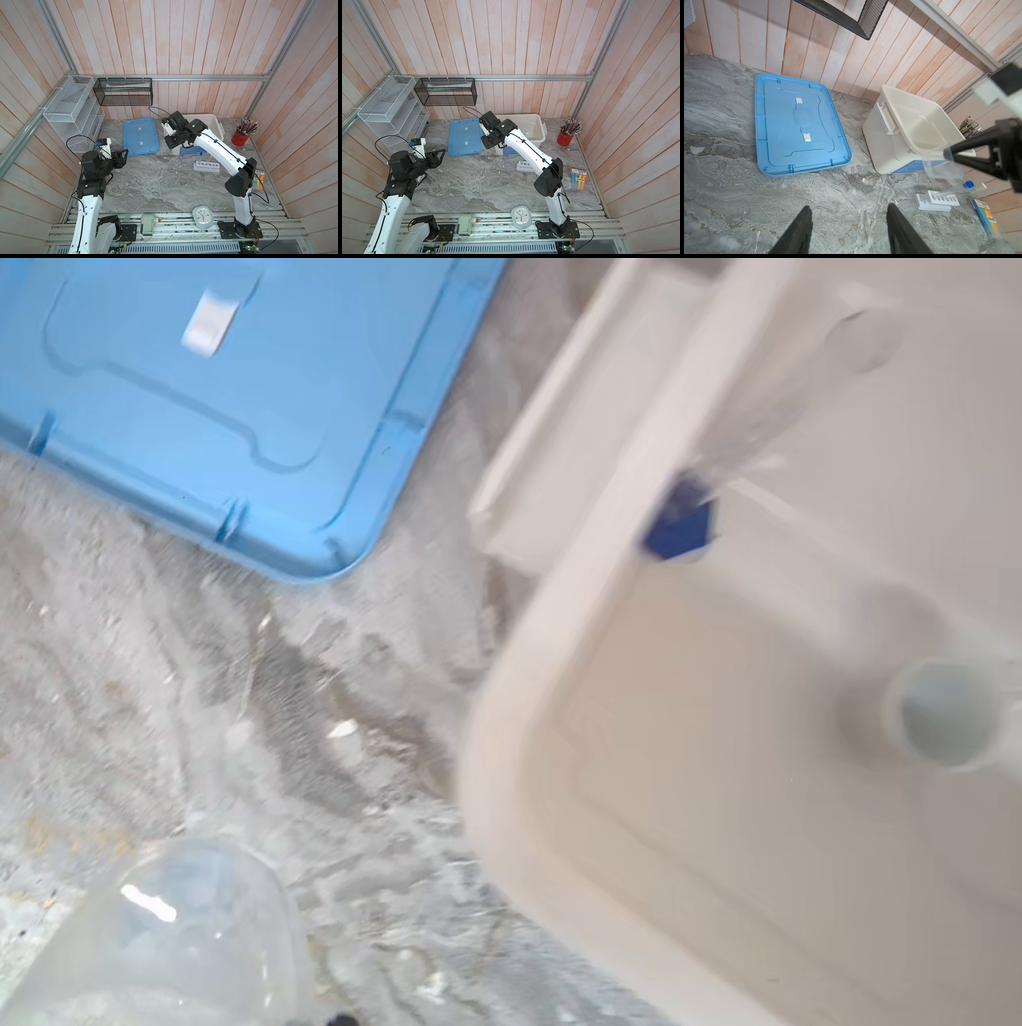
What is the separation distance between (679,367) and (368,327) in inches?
8.23

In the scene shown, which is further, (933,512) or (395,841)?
(933,512)

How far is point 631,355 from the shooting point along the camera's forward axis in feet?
0.670

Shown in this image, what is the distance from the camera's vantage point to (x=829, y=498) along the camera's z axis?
1.147 feet

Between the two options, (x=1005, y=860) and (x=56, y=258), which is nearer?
(x=56, y=258)

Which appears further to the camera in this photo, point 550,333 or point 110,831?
point 550,333

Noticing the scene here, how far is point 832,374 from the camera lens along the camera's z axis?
0.965 feet

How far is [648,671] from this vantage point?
346 millimetres

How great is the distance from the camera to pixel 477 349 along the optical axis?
35.0cm

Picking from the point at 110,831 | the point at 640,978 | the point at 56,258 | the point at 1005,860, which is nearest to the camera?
the point at 640,978

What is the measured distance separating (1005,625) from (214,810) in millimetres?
361

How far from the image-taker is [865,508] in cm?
34.7

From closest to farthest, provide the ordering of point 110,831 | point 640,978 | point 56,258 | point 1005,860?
point 640,978
point 110,831
point 56,258
point 1005,860

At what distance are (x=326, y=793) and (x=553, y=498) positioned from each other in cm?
18.0

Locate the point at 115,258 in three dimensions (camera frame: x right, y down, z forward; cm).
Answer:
(-20.0, -18.5, 30.8)

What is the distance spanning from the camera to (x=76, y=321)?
299 millimetres

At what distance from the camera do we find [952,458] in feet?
1.005

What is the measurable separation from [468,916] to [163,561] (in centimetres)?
21.7

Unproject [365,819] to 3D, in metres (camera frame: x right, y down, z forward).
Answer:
(-0.069, 0.079, 0.306)

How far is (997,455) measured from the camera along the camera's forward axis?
0.298 meters

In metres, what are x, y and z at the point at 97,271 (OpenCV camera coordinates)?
(-0.208, -0.179, 0.305)

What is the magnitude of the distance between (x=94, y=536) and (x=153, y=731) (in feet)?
0.318

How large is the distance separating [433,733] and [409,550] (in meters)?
0.084
